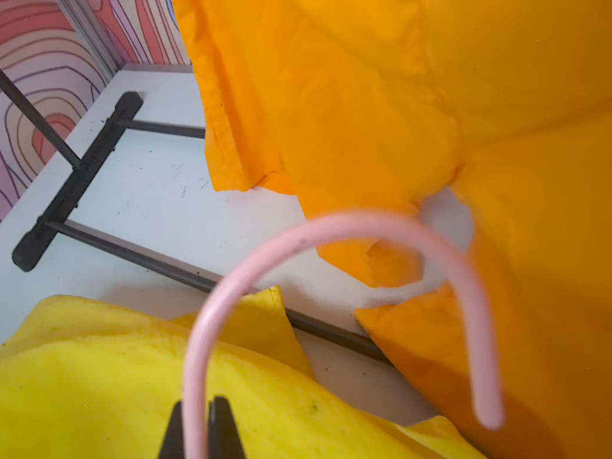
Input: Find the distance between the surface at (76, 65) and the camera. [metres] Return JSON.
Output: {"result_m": 0.670}
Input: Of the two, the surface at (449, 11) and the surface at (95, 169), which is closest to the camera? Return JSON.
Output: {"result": "surface at (449, 11)"}
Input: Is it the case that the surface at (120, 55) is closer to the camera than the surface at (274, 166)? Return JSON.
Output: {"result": false}
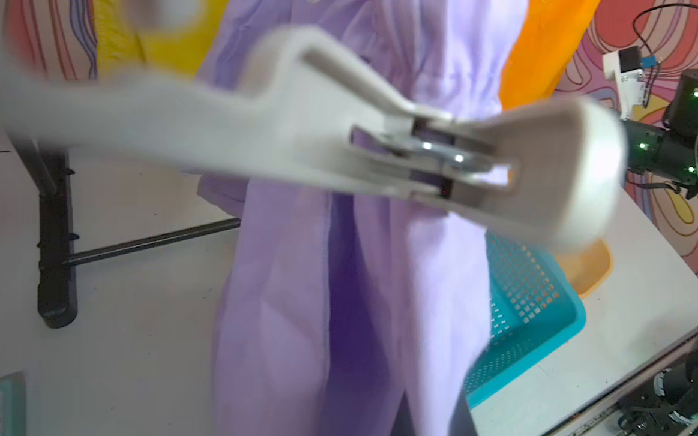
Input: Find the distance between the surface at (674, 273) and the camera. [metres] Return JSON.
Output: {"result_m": 0.690}
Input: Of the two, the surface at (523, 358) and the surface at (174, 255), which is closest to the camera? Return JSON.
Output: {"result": "surface at (523, 358)"}
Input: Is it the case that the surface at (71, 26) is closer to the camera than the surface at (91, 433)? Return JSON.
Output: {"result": false}
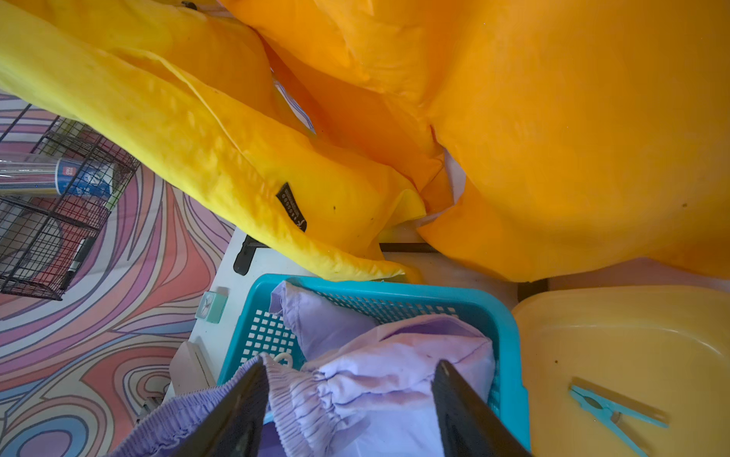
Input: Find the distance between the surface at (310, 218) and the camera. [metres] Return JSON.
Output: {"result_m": 0.207}
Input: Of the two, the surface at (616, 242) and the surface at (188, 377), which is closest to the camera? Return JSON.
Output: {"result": "surface at (616, 242)"}
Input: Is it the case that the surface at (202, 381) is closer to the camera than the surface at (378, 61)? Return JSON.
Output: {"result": false}
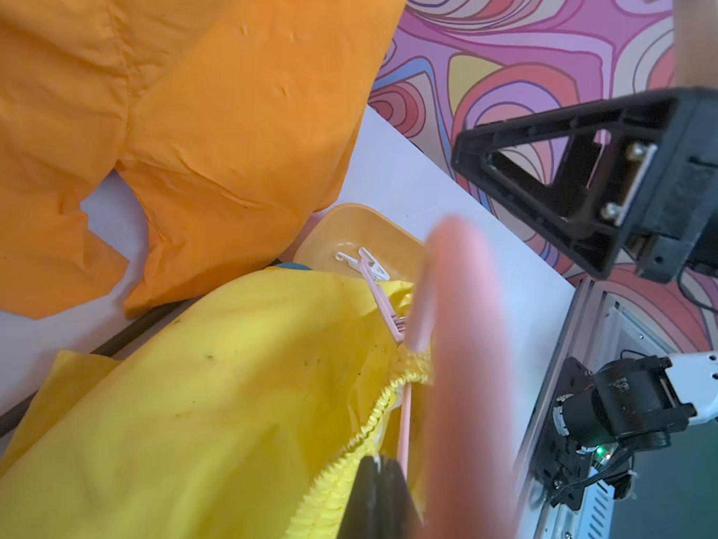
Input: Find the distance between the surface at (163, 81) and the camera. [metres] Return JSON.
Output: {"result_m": 0.265}
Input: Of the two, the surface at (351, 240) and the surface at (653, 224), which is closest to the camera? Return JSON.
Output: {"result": "surface at (653, 224)"}
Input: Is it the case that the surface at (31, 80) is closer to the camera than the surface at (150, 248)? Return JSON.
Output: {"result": true}
